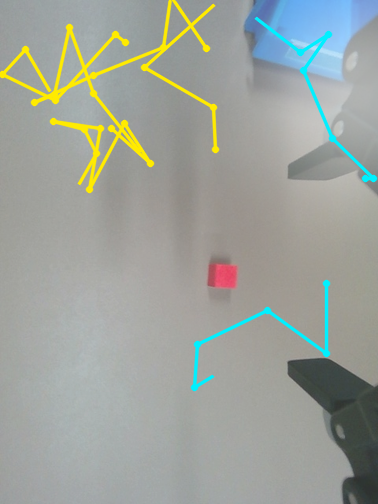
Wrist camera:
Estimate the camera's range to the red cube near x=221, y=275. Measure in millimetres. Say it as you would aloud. four hundred fifty-six millimetres
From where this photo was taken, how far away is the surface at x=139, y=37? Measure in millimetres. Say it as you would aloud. four hundred sixty-two millimetres
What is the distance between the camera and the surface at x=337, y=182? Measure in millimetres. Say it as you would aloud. five hundred fifty-nine millimetres
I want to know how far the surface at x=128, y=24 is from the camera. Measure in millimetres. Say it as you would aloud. four hundred fifty-eight millimetres
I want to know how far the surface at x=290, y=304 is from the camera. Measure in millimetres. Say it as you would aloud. five hundred twenty-three millimetres
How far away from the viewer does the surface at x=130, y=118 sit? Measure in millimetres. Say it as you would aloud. four hundred fifty-five millimetres
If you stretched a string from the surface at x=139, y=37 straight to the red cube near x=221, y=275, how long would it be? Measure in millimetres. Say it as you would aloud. three hundred eighty-five millimetres
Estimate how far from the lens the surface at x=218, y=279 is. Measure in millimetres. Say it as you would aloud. four hundred fifty-six millimetres
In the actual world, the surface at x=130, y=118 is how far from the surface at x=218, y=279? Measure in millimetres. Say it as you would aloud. two hundred seventy-three millimetres
